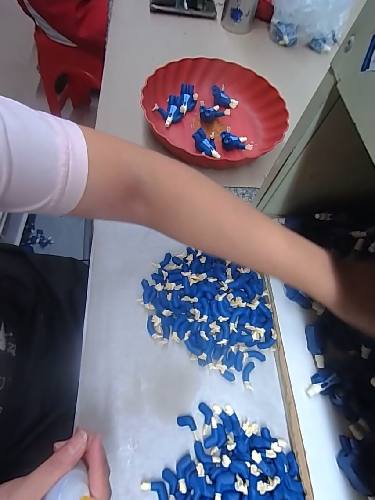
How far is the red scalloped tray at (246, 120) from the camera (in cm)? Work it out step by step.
Endpoints: (144, 113), (289, 113)
Real size ≈ 25.8 cm
Apparent size = 289 − 144 = 145 px
Focal length ≈ 250 px
Distance from the camera = focal length × real size ÷ apparent size = 250 × 25.8 ÷ 145 = 44.5 cm
